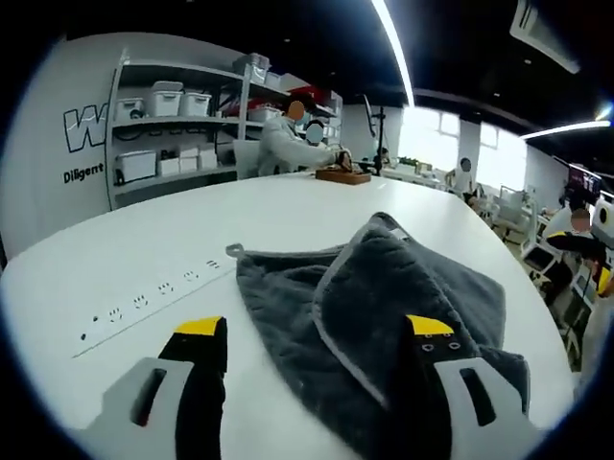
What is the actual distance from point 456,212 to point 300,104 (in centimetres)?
121.5

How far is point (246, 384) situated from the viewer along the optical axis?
0.119m

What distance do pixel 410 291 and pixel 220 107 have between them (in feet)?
10.042

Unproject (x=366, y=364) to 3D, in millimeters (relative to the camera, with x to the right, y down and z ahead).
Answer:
(41, 98, 120)

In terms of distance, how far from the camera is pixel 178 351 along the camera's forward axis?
6.6 centimetres

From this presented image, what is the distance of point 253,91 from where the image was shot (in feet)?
7.569

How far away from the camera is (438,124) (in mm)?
4357

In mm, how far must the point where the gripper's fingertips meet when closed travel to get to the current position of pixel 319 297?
37

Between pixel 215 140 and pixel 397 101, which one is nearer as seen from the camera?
pixel 215 140

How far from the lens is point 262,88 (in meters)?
2.190

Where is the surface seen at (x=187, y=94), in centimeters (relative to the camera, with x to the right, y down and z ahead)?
(-114.4, -125.8, 130.6)

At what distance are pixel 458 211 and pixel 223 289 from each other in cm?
98.3

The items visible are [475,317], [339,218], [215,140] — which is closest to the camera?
[475,317]

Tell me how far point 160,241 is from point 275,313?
29.7 cm

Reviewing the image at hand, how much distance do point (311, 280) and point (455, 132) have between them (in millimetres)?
6315

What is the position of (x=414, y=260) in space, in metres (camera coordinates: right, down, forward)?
(0.085, 0.025, 0.150)

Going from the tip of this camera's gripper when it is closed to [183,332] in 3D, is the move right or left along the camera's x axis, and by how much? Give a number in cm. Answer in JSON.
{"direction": "left", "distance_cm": 6.3}

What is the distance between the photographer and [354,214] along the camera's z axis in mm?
559

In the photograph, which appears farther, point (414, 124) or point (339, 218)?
point (414, 124)

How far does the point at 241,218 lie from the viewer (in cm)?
46.1

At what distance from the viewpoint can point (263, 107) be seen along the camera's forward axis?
2.418 metres

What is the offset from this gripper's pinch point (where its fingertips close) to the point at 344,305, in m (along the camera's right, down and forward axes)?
(0.029, 0.008, 0.025)

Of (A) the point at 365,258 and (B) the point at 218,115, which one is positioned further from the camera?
(B) the point at 218,115

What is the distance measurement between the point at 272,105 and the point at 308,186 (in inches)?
115.60

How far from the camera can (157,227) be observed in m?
0.374

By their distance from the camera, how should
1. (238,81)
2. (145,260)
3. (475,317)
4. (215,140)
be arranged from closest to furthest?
(475,317) < (145,260) < (238,81) < (215,140)

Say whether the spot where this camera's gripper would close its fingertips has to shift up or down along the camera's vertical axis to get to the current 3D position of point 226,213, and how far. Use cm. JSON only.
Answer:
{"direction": "up", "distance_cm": 9.3}
